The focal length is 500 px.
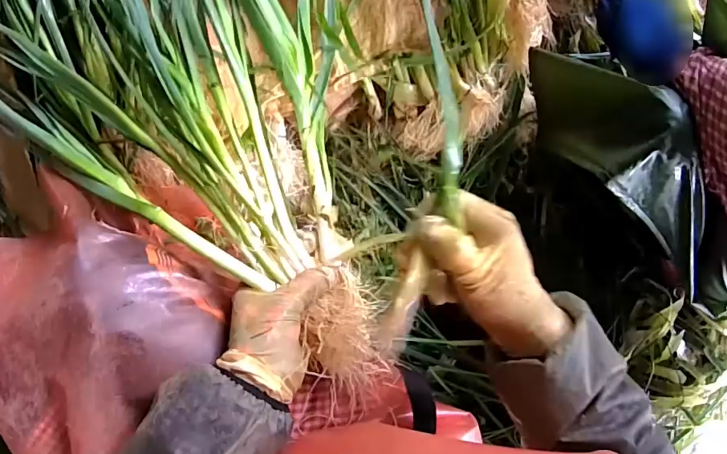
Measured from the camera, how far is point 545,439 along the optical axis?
1.129 ft

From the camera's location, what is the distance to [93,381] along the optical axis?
1.081 ft

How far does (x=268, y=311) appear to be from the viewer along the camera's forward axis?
1.190ft

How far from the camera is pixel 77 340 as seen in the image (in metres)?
0.331

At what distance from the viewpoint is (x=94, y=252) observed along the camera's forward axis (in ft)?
1.169

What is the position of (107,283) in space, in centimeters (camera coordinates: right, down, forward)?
(-19.7, 4.8, 34.8)

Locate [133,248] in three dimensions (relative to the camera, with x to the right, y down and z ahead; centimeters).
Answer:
(-18.8, 2.0, 37.7)

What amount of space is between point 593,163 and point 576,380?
0.938 ft

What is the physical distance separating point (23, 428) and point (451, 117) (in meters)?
0.439

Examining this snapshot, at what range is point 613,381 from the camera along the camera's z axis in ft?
1.097

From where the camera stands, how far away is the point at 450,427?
452 millimetres

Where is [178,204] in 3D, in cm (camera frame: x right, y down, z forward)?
(-22.5, -2.5, 57.4)

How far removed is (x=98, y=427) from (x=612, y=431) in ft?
1.326

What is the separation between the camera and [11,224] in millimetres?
586

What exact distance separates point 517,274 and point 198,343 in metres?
0.246

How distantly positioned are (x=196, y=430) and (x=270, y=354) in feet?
0.257

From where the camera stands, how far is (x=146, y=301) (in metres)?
0.360
